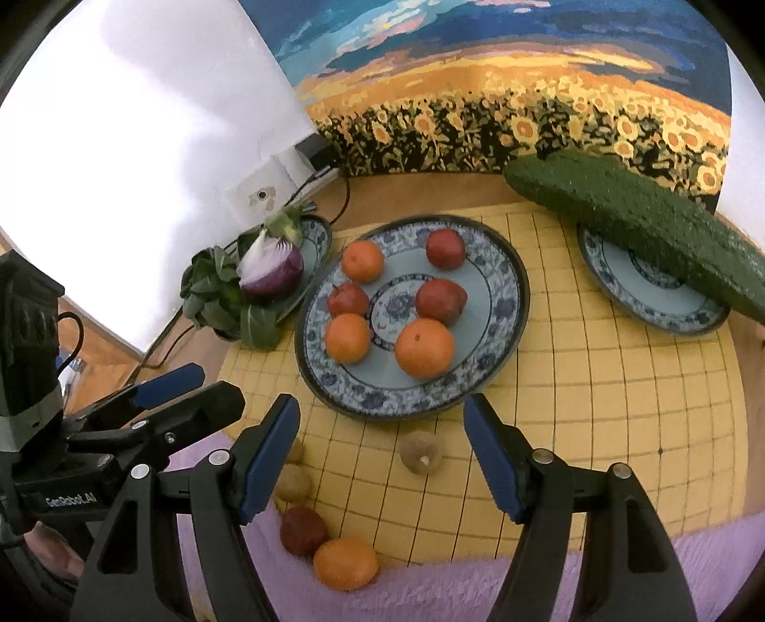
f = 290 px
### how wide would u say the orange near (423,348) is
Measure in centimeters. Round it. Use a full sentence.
The orange near (423,348) measures 3 cm across.

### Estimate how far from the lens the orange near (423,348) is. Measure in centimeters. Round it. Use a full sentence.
Measured from the camera, the orange near (423,348) is 16 cm away.

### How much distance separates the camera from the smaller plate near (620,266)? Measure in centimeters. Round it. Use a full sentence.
The distance from the camera to the smaller plate near (620,266) is 16 cm.

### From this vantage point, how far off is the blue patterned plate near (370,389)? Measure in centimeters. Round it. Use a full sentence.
From the lens, the blue patterned plate near (370,389) is about 19 cm away.

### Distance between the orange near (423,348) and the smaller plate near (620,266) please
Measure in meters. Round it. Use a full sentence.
The actual distance between the orange near (423,348) and the smaller plate near (620,266) is close to 0.16 m.

